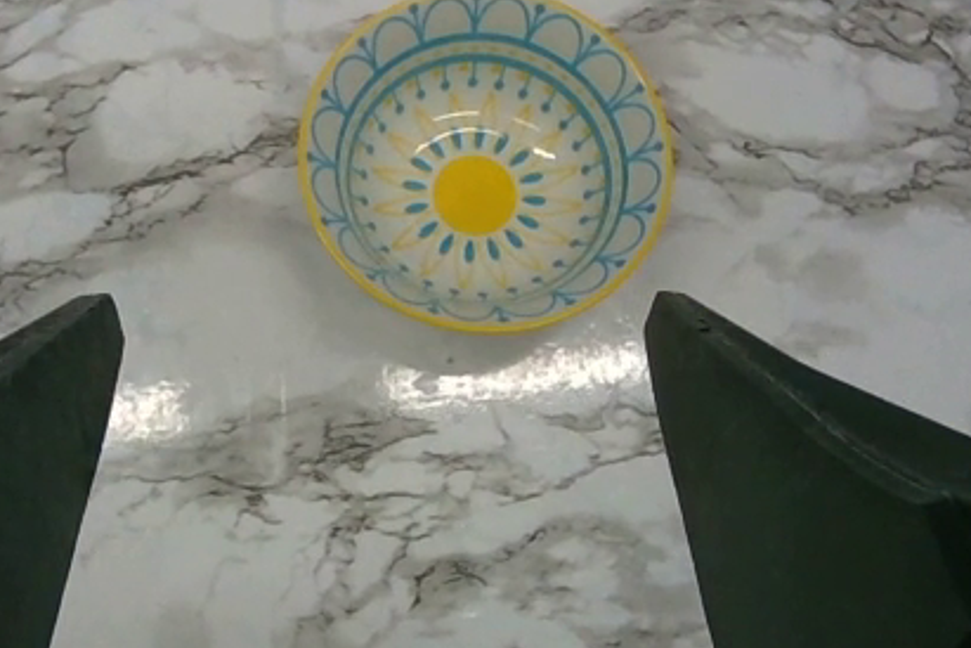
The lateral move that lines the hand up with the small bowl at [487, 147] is 34 millimetres to the right.
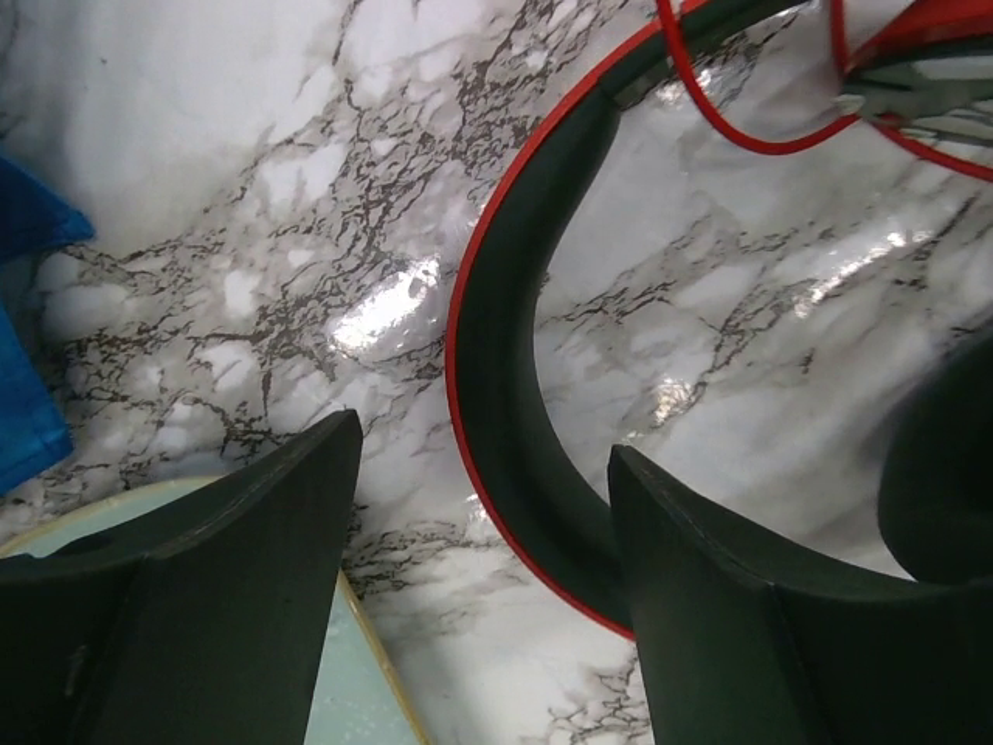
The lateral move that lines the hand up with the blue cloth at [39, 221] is 131 millimetres to the left.
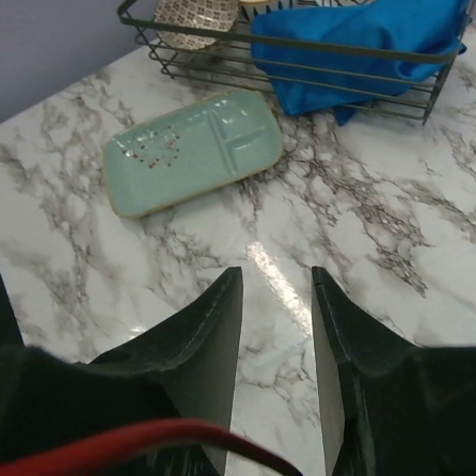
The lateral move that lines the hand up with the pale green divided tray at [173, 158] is 143 millimetres to the left.
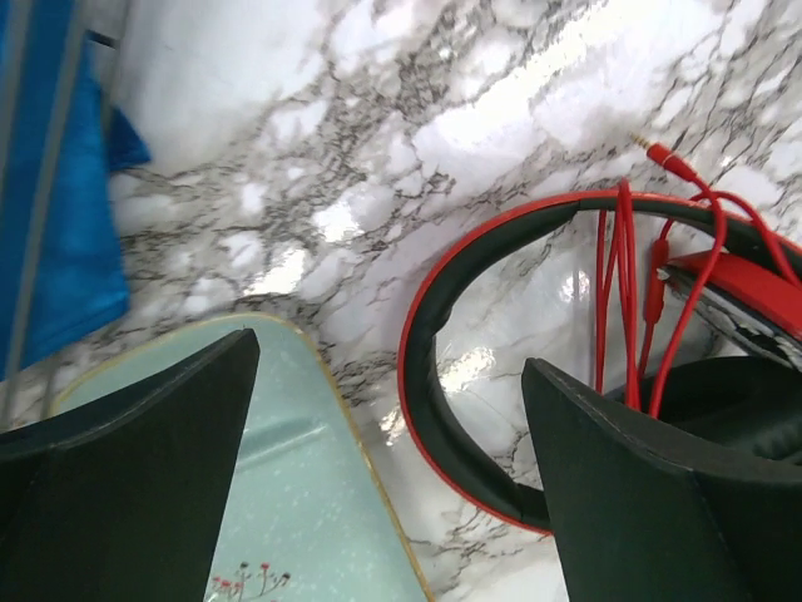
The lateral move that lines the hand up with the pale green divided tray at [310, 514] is 42 millimetres to the left.
